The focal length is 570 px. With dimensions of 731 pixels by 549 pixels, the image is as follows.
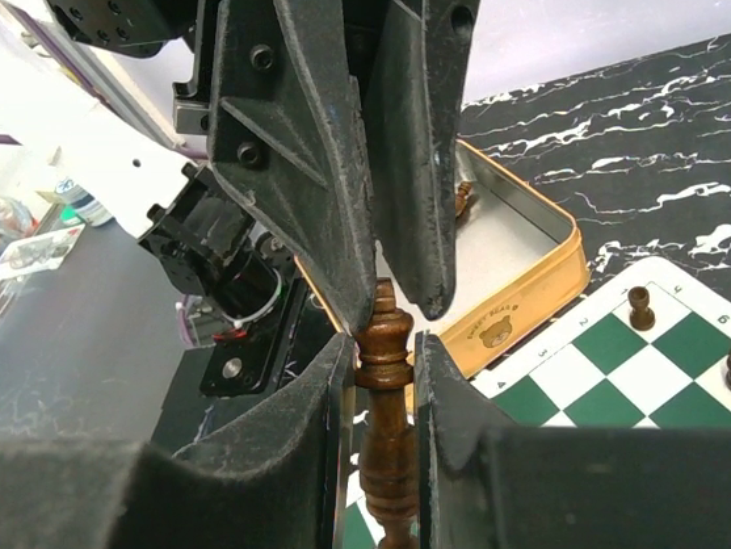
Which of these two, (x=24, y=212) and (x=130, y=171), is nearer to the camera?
(x=130, y=171)

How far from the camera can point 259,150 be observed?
6.78 inches

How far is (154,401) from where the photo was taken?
21.87 inches

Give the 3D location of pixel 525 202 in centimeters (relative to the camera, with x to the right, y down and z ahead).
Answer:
(13.2, -5.9, 45.8)

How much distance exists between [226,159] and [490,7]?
0.53 m

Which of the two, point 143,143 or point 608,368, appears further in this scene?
point 143,143

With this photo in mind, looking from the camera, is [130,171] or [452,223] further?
[130,171]

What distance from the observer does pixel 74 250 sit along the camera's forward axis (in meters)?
0.84

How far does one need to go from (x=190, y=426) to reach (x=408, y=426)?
0.41 m

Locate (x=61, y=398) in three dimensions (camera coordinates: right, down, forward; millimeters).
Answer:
(-320, 132, 627)

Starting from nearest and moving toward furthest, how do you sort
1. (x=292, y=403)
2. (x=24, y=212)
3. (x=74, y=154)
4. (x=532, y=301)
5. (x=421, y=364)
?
(x=292, y=403)
(x=421, y=364)
(x=532, y=301)
(x=74, y=154)
(x=24, y=212)

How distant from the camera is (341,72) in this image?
138mm

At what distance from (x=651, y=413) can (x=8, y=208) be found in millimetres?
2110

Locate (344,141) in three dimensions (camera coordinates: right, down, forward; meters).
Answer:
(-0.005, -0.032, 0.138)

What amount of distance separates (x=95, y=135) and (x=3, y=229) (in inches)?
68.23

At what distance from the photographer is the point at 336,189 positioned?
14.2cm

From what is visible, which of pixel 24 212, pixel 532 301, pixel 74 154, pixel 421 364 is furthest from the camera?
pixel 24 212

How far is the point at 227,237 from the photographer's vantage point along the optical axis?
1.557 ft

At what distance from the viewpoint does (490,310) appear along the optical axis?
0.38 metres

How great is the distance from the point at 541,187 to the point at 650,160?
0.09m

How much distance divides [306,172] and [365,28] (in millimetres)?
42

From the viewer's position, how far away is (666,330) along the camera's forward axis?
1.185 ft

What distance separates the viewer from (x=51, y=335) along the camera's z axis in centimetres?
72.0
